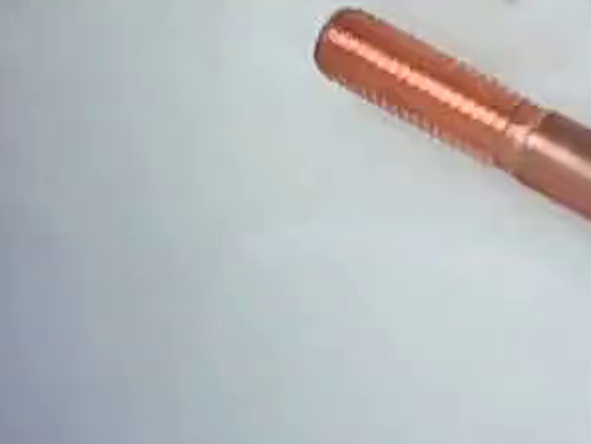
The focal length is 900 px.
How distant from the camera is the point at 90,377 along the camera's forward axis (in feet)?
0.709

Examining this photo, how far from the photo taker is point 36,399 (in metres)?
0.213

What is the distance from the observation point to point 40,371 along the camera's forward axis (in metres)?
0.214

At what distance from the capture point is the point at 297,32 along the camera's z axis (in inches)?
8.84

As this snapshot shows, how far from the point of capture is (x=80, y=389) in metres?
0.216
